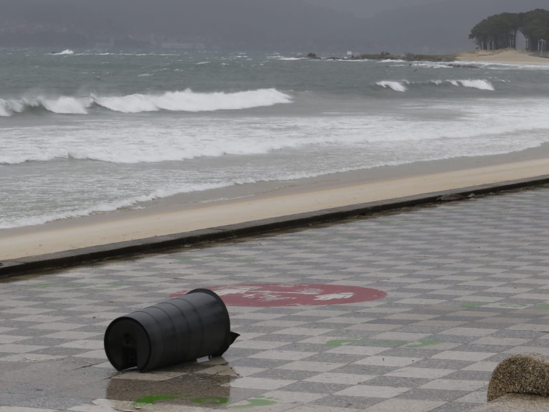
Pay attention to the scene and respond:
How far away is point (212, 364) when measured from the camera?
1114 cm

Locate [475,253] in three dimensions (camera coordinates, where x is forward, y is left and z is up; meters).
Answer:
(18.89, -1.94, -0.46)

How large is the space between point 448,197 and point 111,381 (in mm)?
18131

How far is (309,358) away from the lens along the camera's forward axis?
11.3 metres

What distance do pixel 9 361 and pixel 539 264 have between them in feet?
24.7

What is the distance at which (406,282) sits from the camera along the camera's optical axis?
52.6ft

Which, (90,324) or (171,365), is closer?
(171,365)

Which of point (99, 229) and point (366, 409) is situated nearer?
point (366, 409)

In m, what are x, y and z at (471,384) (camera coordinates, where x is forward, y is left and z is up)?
(9.99, -1.01, -0.91)

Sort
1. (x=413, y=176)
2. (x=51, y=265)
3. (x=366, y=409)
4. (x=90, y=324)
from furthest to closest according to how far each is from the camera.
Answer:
(x=413, y=176) > (x=51, y=265) > (x=90, y=324) > (x=366, y=409)

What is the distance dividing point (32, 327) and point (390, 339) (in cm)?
252

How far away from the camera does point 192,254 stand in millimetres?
19366

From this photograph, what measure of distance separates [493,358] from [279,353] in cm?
129

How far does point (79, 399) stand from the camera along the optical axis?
968 cm

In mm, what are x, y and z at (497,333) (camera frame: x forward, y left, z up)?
(12298, -1406, -801)

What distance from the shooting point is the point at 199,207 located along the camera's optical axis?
30.1 meters

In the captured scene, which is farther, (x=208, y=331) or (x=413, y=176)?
(x=413, y=176)

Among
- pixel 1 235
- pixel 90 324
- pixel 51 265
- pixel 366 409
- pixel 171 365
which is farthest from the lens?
pixel 1 235

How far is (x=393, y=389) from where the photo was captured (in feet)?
32.6

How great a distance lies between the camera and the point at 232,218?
26.4 m

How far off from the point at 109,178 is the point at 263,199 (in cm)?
707

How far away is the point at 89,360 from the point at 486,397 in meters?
2.90

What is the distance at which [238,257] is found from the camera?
18.9m
